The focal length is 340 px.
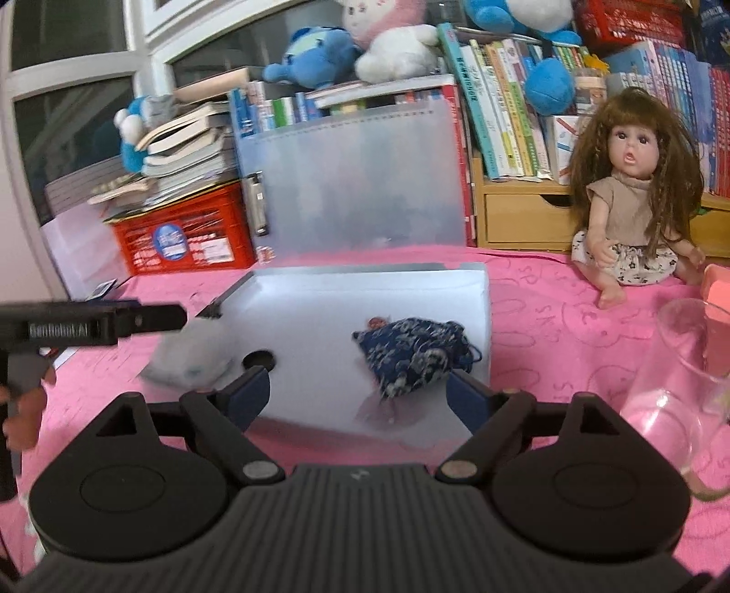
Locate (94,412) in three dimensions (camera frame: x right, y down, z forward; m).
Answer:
(-0.299, 0.136, 0.275)

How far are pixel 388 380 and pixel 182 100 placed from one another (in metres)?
0.608

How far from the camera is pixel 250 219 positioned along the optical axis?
1.670ft

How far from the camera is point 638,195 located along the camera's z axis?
288 mm

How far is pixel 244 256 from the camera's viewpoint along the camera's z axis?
56.5cm

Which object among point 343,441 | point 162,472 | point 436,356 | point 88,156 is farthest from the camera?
point 88,156

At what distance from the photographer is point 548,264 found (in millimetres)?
390

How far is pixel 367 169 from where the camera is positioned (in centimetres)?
46.1

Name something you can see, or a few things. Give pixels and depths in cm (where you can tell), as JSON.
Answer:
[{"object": "doll", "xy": [634, 192], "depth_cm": 28.9}, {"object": "white fluffy ball", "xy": [192, 351], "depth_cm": 29.2}, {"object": "clear glass mug", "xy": [680, 388]}]

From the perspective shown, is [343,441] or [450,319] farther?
[450,319]

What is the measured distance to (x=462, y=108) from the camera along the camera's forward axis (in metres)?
0.405

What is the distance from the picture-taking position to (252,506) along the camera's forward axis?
0.045 metres

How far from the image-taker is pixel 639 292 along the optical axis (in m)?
0.292

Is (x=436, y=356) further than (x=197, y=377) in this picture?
No

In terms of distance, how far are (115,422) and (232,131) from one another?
21.26 inches

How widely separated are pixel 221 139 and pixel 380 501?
1.808ft

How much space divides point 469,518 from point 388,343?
0.656 ft

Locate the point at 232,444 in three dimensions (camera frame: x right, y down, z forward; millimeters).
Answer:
(-28, 33, 64)
